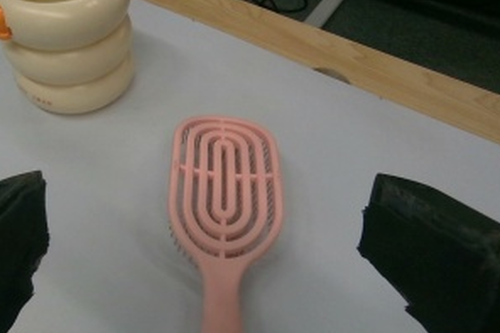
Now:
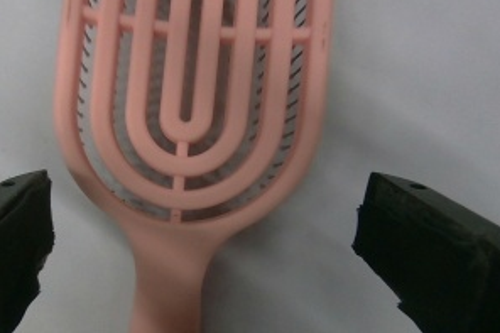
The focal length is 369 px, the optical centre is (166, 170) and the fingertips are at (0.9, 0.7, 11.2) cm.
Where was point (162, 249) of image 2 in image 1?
[217, 272]
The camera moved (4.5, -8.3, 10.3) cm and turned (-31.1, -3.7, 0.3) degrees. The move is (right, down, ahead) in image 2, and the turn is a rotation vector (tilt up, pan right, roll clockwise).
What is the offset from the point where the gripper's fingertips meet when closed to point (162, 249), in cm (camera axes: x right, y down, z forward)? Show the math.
In image 1: (217, 272)
Lens distortion: small
Corrected for the turn = (217, 272) rotated by (31.1, 3.7, -0.3) degrees = (242, 66)
Parallax in y = 66 − 249 = -183 px
Pixels from centre = 66 − 170 = -104 px
Depth = (focal length × move down − pixels from centre × move ahead) ÷ parallax = (369 × (-8.3) − (-104) × 10.3) ÷ (-183) = (-3062.7 − (-1071.2)) ÷ (-183) = -1991.5 ÷ (-183) = 10.9 cm
Right of the camera = (x − centre x) × depth ÷ focal length = (162 − 166) × 10.9 ÷ 369 = -0.1 cm
Down from the camera = (y − centre y) × depth ÷ focal length = (249 − 170) × 10.9 ÷ 369 = 2.3 cm
From the fingertips = (right, down, depth) − fingertips = (-0.1, 2.3, 10.9) − (0.9, 0.7, 11.2) = (-1.0, 1.6, -0.3) cm
Between the fingers? maybe
